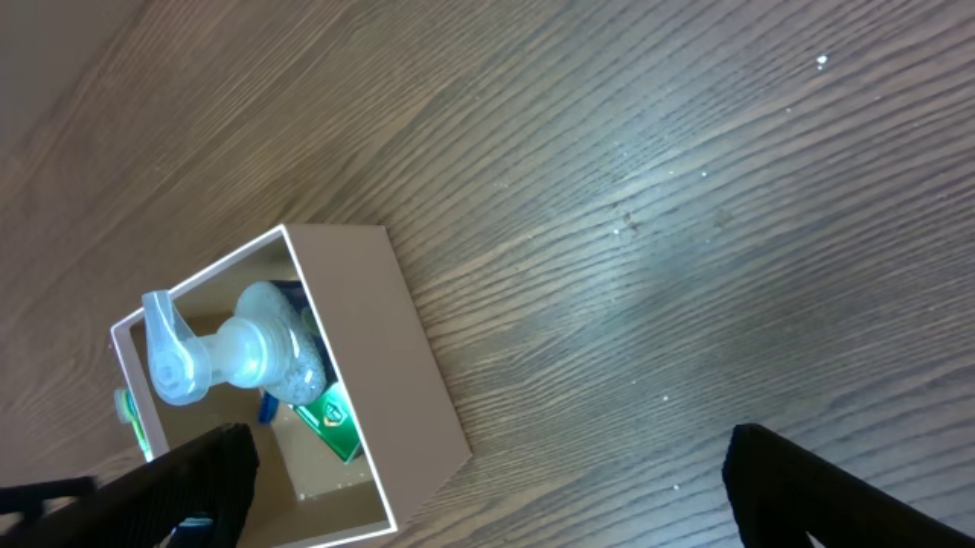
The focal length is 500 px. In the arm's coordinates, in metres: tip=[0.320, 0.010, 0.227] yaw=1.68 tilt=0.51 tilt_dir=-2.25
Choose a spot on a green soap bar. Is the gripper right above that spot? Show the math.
Green soap bar: pixel (326, 413)
Going straight down, the gripper lands at: (621, 302)
Offset right in the picture: about -0.212 m
Offset up in the picture: about -0.095 m
Picture right, in the arm's axes = (cos(yaw), sin(yaw)) = (cos(1.68), sin(1.68)) = (-0.109, 0.994)
Picture up, in the arm's axes = (-sin(yaw), cos(yaw)) = (-0.994, -0.109)
Move = offset right * picture right + offset up * picture up = -0.212 * (-0.109, 0.994) + (-0.095) * (-0.994, -0.109) = (0.118, -0.200) m
Goal = tip + move = (0.320, 0.010) + (0.118, -0.200) = (0.438, -0.190) m
Distance to move = sqrt(0.118^2 + (-0.200)^2) = 0.232 m
Lined up (within 0.02 m)? 0.232 >= 0.02, so no
